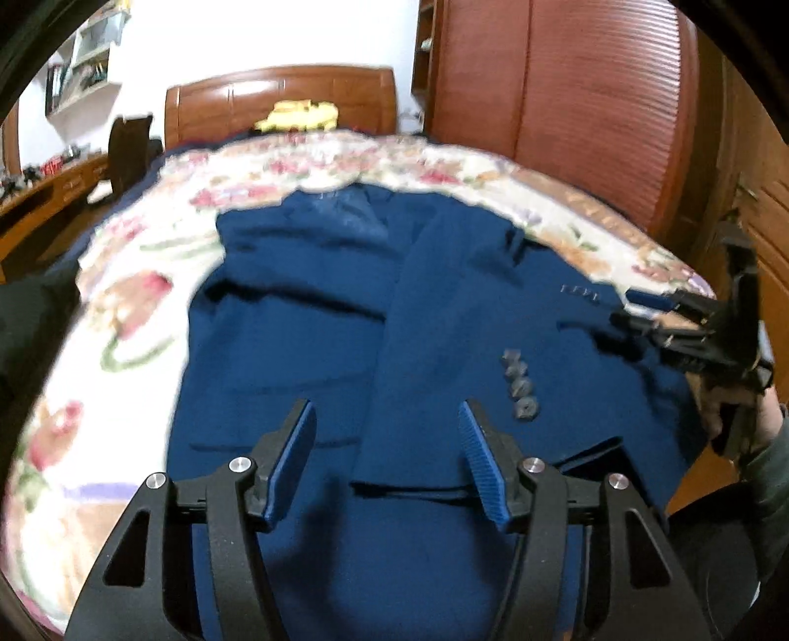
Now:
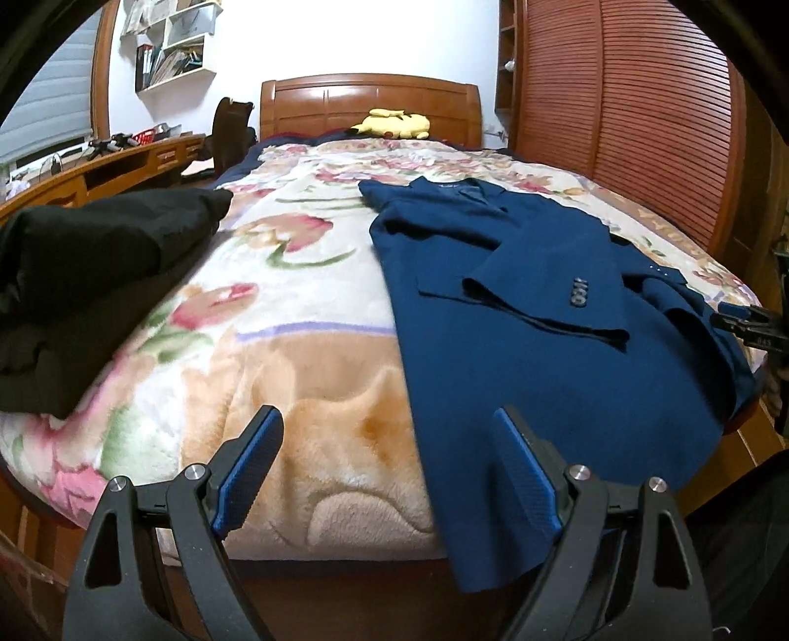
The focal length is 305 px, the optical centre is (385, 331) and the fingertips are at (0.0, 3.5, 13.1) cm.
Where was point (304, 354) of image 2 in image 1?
[94, 535]
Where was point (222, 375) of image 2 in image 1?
[58, 541]
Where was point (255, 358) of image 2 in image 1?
[72, 528]
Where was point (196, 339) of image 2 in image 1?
[42, 487]
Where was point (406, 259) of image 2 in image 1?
[204, 361]
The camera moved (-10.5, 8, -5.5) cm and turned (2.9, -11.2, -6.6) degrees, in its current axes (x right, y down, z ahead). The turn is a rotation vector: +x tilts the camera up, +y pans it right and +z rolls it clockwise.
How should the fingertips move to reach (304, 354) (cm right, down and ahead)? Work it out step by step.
In image 1: (94, 535)
Lens distortion: too large to triangulate
Depth by eye ≈ 15.4 cm
Right of the camera = (x − centre x) × depth / focal length = (304 − 385) × 15.4 / 305 = -4.1 cm
Down from the camera = (y − centre y) × depth / focal length = (354 − 331) × 15.4 / 305 = 1.2 cm
Offset = (right, down, depth) − fingertips = (-4.1, 1.2, 15.4) − (0.0, 3.5, 13.1) = (-4.1, -2.3, 2.3) cm
Between the fingers? no
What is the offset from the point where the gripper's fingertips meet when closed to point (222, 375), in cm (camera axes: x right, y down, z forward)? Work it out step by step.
In image 1: (58, 541)
Lens distortion: too large to triangulate
Depth by eye ≈ 14.3 cm
Right of the camera ≈ -8.6 cm
Down from the camera ≈ 2.3 cm
Offset = (right, down, depth) − fingertips = (-8.6, 2.3, 14.3) − (0.0, 3.5, 13.1) = (-8.6, -1.2, 1.2) cm
Between the fingers? no
